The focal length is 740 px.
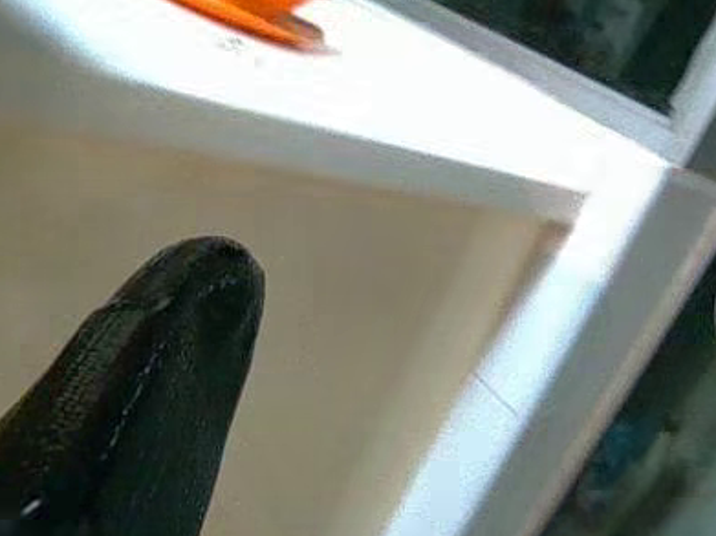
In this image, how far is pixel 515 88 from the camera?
80.2 cm

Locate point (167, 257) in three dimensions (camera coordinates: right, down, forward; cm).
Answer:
(-2.2, -0.1, 8.8)

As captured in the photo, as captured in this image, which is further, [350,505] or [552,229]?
[350,505]

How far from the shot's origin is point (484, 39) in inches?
34.90

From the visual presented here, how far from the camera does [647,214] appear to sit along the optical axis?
0.66m

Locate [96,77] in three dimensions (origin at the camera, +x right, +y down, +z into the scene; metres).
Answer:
(-0.147, -0.108, 0.428)

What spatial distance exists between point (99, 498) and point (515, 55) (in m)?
0.84

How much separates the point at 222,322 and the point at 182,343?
0.01 metres

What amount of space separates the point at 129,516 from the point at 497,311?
0.75 m

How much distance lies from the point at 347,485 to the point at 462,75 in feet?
1.58

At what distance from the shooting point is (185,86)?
0.46 m

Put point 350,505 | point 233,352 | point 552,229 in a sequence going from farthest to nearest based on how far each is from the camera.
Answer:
point 350,505 > point 552,229 > point 233,352

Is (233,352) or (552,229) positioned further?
(552,229)

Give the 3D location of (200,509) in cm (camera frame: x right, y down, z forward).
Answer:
(-1.7, 2.7, 8.7)

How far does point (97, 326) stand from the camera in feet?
0.24

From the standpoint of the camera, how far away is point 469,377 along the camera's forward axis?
2.668 ft

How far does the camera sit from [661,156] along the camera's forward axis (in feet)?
2.29

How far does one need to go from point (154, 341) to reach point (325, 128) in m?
0.47

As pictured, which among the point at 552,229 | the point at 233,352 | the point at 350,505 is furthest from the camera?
the point at 350,505

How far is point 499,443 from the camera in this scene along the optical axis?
2.458 ft

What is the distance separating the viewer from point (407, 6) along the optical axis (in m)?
1.04

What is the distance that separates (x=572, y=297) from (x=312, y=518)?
38.2cm
